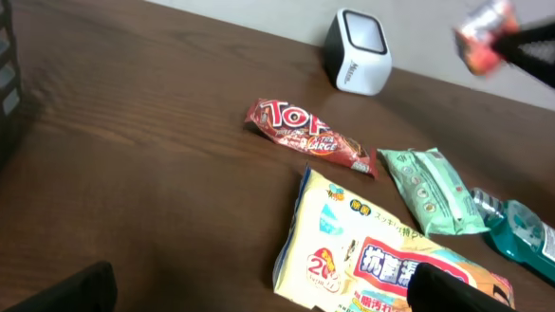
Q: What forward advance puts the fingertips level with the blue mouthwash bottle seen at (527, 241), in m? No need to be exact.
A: Still 0.18 meters.
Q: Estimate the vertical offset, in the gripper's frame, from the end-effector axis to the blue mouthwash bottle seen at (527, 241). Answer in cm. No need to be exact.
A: It's 13 centimeters down in the gripper's frame.
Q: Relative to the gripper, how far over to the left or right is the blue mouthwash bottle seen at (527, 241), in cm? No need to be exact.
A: Around 27 centimeters to the right.
